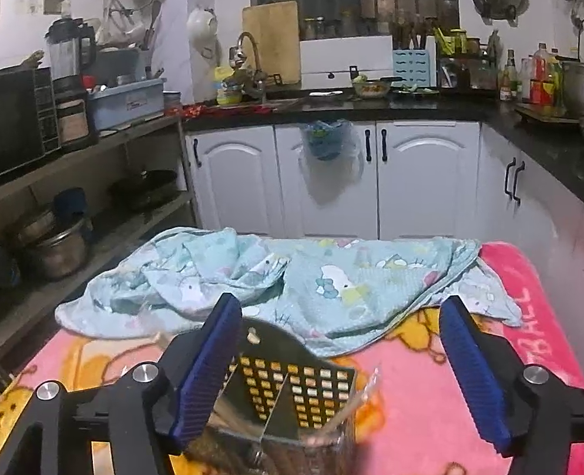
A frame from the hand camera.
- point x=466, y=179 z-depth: 127.9 cm
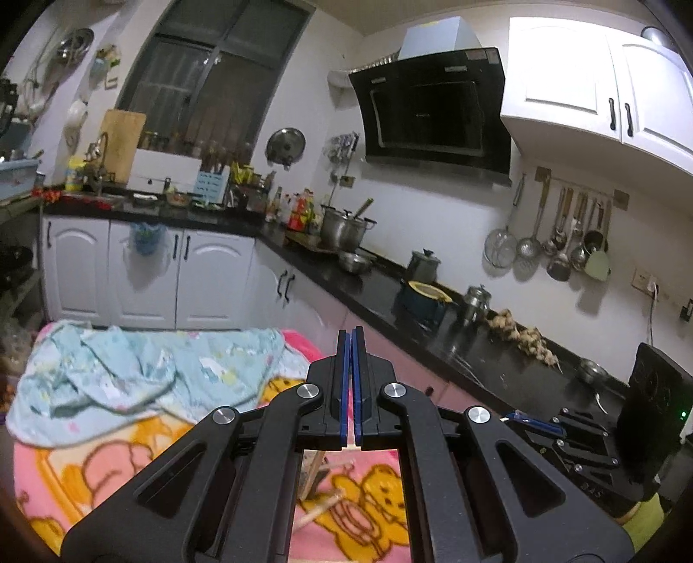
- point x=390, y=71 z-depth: 100.1 cm
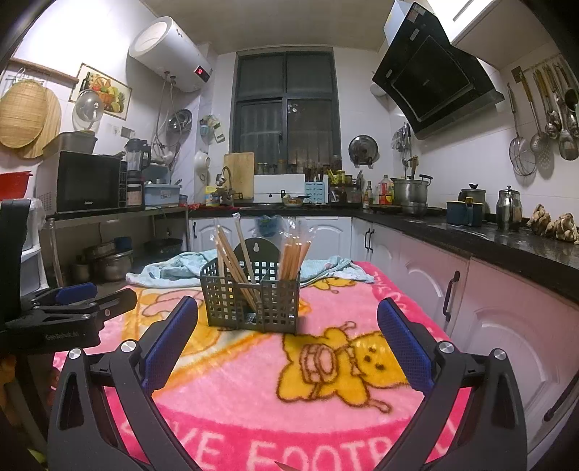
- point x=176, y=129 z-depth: 167.5 cm
